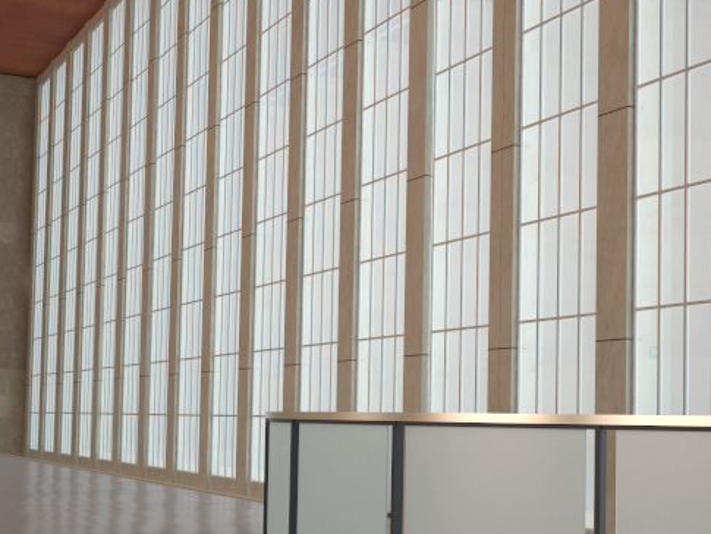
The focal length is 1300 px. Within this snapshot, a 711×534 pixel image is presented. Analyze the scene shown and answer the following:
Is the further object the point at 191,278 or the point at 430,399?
the point at 191,278

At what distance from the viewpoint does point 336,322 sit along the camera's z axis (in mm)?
29330

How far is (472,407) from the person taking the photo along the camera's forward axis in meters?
23.4

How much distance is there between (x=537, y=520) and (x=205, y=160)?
29306mm

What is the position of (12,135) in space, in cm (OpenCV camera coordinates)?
(-1583, -602, 6263)

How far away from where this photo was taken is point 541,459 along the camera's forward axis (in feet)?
35.1

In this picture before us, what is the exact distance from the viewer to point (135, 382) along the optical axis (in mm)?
44660

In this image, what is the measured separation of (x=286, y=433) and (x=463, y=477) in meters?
3.80

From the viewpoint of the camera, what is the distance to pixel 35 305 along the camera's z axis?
201 ft

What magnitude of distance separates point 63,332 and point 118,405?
33.2 feet

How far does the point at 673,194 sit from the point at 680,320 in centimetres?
184

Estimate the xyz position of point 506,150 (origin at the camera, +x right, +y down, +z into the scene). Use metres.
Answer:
(2.64, -2.02, 22.62)

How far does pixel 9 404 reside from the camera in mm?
61287

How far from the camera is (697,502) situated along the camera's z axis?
387 inches

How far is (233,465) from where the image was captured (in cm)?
3504

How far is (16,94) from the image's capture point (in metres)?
62.7

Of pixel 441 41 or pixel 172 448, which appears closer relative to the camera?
pixel 441 41

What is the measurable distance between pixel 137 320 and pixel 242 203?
11202 mm

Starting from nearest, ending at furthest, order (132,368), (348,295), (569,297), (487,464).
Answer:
1. (487,464)
2. (569,297)
3. (348,295)
4. (132,368)

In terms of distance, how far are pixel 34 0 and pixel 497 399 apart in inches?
1373

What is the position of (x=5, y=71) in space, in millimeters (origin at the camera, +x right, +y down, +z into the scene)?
(-15967, -8903, 62116)

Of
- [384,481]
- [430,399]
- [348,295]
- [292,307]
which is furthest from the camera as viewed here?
[292,307]

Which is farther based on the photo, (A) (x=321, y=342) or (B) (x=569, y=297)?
(A) (x=321, y=342)
